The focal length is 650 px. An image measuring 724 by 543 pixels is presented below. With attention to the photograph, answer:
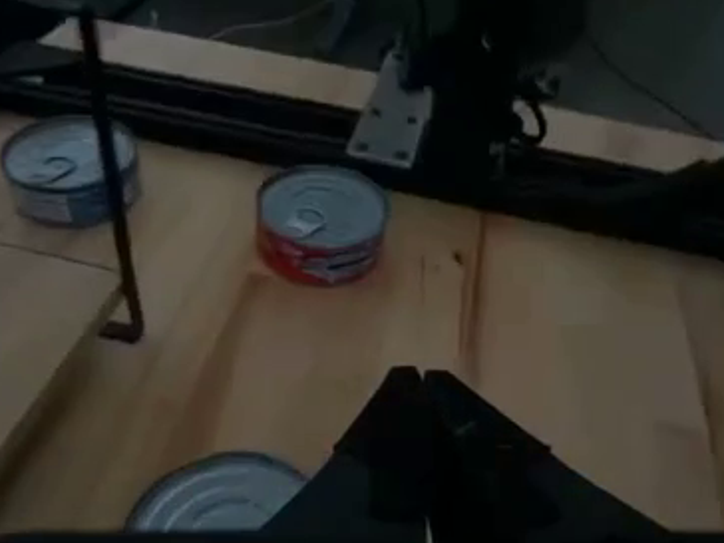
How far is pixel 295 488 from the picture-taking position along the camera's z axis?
0.873 ft

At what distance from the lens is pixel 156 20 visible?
2.518 metres

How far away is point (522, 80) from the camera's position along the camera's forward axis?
0.422 metres

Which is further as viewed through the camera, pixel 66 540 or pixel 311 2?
pixel 311 2

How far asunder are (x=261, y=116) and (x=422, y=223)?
0.548 ft

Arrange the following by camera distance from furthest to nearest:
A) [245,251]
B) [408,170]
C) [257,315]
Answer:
[408,170] > [245,251] > [257,315]

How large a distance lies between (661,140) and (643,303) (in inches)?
9.18

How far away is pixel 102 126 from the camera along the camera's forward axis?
11.11 inches

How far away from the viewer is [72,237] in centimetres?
41.0

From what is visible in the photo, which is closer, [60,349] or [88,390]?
[60,349]

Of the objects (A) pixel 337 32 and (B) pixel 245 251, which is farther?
(A) pixel 337 32

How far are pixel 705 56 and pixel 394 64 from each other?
2.722 m

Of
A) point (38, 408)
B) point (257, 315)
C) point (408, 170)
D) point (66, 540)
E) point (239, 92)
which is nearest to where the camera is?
point (66, 540)

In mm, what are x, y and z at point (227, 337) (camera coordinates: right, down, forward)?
(-76, 37, 365)

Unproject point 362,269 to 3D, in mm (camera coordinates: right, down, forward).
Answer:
(1, -1, 406)

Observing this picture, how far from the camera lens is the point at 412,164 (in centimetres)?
47.4

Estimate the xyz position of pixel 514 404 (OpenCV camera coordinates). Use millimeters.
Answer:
(83, 73, 350)

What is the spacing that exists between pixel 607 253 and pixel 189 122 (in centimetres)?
32.9

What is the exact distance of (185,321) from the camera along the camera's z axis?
0.370 m

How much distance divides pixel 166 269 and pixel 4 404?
0.143 m

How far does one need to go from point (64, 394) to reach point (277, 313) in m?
0.122

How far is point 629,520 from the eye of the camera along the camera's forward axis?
61 millimetres

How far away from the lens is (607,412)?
35.3cm
